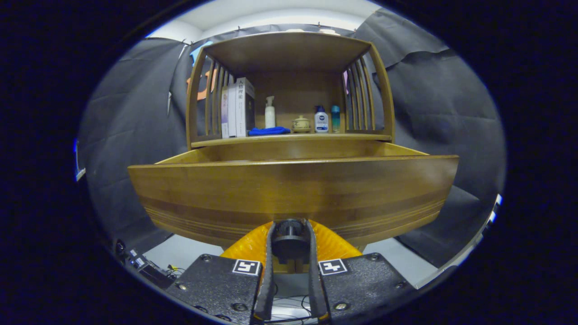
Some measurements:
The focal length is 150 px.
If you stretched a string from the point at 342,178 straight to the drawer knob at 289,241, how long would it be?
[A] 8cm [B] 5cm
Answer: A
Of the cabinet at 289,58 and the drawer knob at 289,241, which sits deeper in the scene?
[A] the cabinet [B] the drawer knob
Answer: A
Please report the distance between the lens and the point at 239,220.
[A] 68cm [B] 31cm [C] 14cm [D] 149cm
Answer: C
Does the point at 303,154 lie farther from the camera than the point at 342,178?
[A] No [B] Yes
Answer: B
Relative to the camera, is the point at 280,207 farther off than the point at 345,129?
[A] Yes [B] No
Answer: B
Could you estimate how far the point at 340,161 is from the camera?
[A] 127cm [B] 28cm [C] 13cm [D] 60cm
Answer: C
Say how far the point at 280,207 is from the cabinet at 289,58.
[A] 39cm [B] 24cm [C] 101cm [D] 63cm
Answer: D
